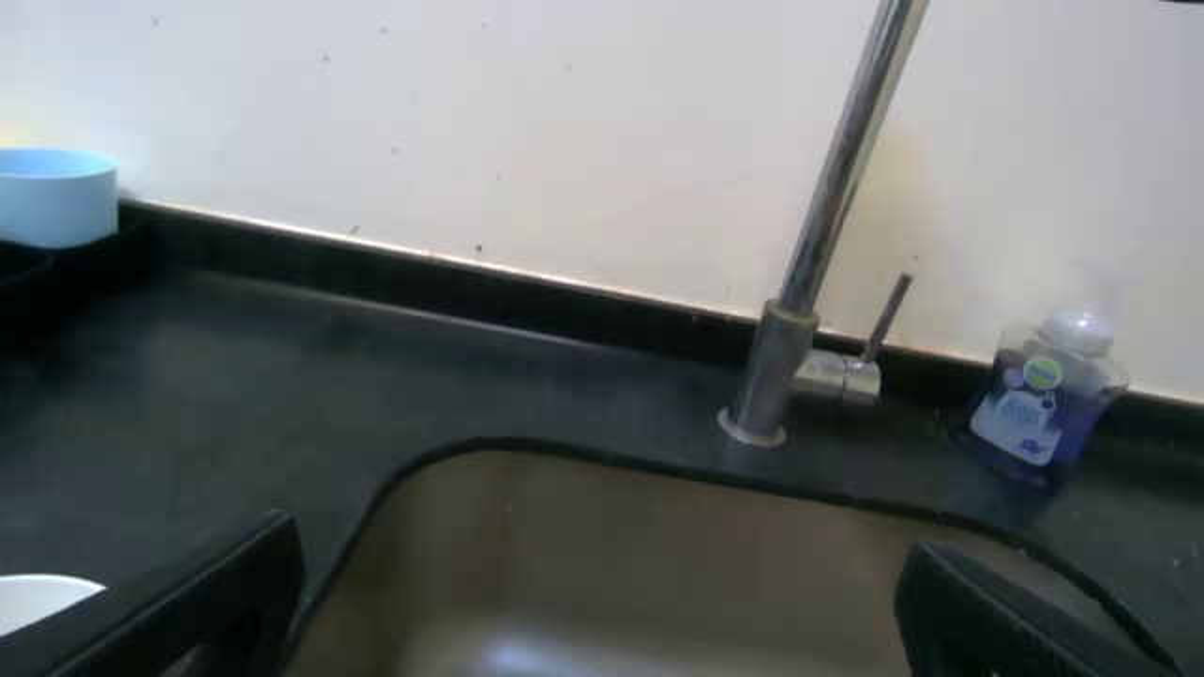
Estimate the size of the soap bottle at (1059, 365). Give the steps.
Actual size: about 13.1 cm
Endpoints: (994, 465), (1097, 310)
Apparent size = sqrt((1097 - 994)^2 + (465 - 310)^2) = 186 px
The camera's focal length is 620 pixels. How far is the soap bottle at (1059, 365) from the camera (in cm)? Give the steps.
Distance from the camera = focal length * actual size / apparent size = 620 * 13.1 / 186 = 43.7 cm
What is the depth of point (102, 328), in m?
0.408
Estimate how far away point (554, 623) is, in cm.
43.5
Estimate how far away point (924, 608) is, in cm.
8.9
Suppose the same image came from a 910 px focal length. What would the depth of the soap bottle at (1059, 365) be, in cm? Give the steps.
Distance from the camera = focal length * actual size / apparent size = 910 * 13.1 / 186 = 64.1 cm
